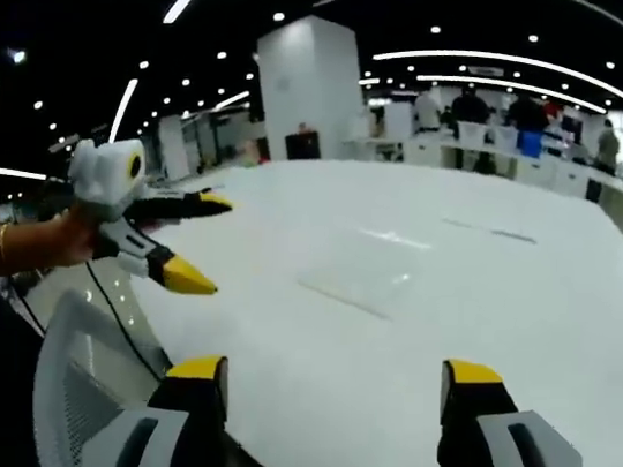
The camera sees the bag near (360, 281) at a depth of 32 centimeters.
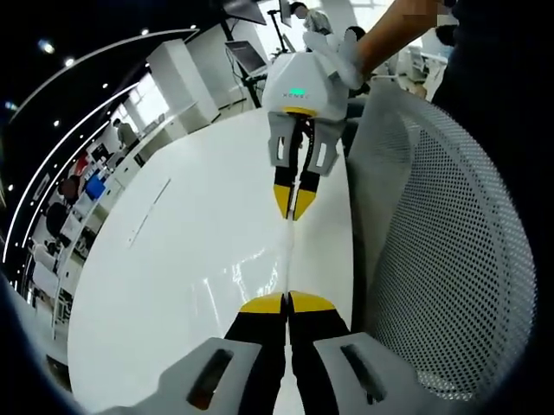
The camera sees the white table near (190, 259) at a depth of 30 centimeters.
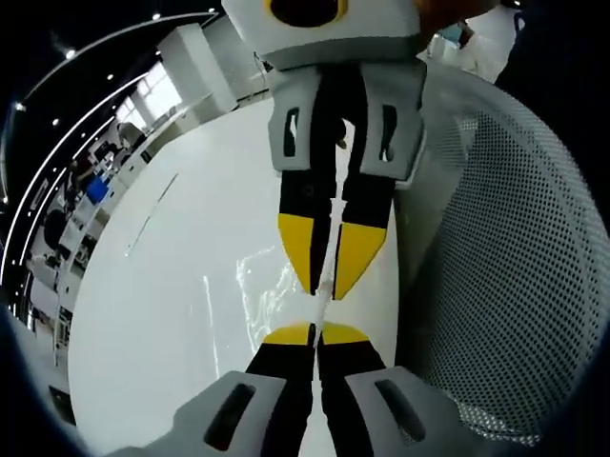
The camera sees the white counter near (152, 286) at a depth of 25 centimeters.
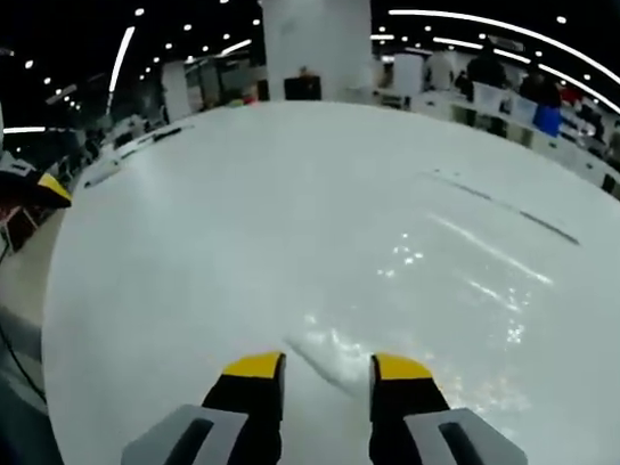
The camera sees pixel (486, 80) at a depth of 163 centimeters.
